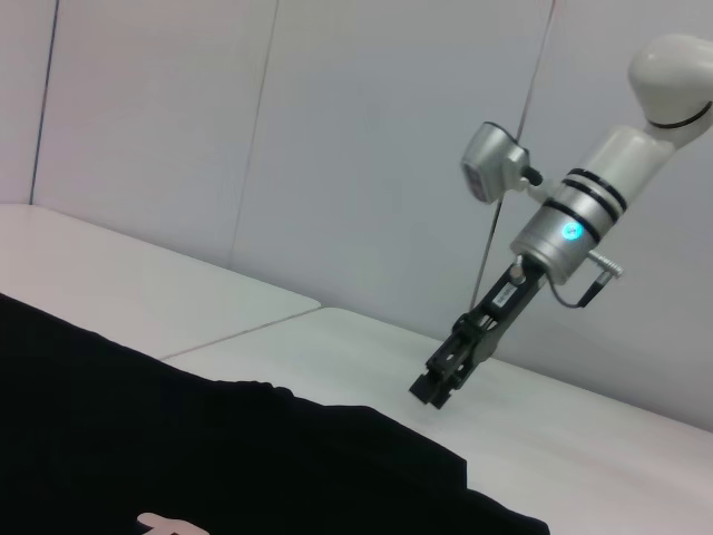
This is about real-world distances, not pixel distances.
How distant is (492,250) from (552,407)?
0.732 feet

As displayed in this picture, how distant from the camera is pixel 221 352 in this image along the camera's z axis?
682 millimetres

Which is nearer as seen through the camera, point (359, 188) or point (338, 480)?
point (338, 480)

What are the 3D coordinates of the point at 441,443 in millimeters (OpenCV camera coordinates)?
(81, 149, 590)

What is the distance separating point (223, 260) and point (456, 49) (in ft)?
1.477

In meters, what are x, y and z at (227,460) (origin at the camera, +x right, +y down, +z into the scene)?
(-0.084, 0.131, 0.471)

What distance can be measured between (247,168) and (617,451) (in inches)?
24.33

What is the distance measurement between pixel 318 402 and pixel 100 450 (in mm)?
211

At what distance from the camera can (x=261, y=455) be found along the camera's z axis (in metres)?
0.486

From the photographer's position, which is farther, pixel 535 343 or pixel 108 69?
pixel 108 69

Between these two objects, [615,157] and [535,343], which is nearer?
[615,157]

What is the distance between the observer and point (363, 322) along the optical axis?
913mm

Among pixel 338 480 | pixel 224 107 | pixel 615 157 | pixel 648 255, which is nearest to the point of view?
pixel 338 480

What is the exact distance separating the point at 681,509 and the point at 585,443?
0.115 m

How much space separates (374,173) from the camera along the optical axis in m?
0.925

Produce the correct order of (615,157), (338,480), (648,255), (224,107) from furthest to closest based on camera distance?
1. (224,107)
2. (648,255)
3. (615,157)
4. (338,480)

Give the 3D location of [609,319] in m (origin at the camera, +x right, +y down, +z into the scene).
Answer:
(0.321, 0.059, 0.841)

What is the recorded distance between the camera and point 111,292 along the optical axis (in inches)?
30.91

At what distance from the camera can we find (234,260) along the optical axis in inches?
40.22

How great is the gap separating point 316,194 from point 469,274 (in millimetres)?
243

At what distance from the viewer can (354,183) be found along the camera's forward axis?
93.7 centimetres

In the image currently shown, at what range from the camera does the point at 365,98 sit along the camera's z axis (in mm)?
916

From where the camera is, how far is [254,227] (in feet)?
3.291
